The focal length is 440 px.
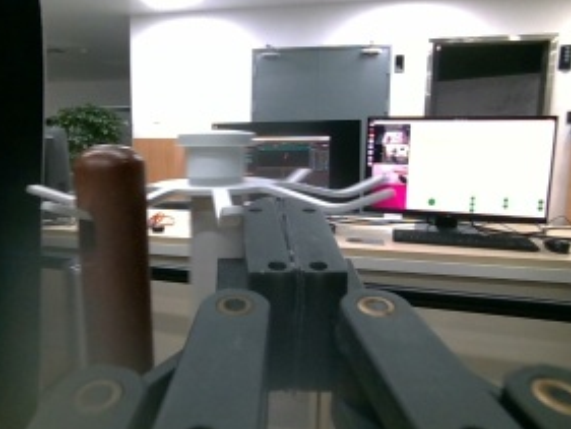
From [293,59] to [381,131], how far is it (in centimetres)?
326.2

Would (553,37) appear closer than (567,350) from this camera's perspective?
No

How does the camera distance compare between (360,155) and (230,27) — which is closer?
(360,155)

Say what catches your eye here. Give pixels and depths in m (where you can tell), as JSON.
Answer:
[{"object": "white utensil rack", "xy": [216, 155]}, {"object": "brown-handled utensil", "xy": [112, 259]}, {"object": "lit monitor", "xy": [458, 167], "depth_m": 1.584}]

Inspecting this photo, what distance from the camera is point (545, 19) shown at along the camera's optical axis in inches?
165.24

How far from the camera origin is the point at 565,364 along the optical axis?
1.38 meters

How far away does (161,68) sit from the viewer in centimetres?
486.6

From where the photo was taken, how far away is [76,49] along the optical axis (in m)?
4.91

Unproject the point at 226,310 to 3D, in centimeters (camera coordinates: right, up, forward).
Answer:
(-1.0, -1.5, 7.1)

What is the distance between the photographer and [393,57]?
4450 millimetres

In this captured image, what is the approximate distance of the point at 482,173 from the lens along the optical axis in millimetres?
1569

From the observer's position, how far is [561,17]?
4176mm

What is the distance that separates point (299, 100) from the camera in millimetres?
4657

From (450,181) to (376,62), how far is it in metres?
3.21

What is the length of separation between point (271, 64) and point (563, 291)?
3912 millimetres

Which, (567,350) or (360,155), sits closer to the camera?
(567,350)

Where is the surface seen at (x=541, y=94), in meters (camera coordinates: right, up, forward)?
(2.334, 1.105, 4.287)

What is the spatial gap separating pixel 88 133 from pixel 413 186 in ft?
13.28
